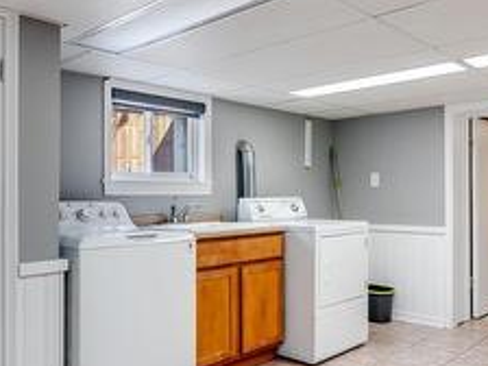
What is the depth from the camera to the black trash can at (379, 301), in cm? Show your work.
Edge pixels: (380, 284), (380, 323)
Physical span across the line of sight ≈ 37.4 cm
Span in pixels = 323 − 284 = 39 px
Focal length ≈ 490 px
Distance from the camera = focal length × physical span ÷ span in pixels = 490 × 37.4 ÷ 39 = 469.9 cm
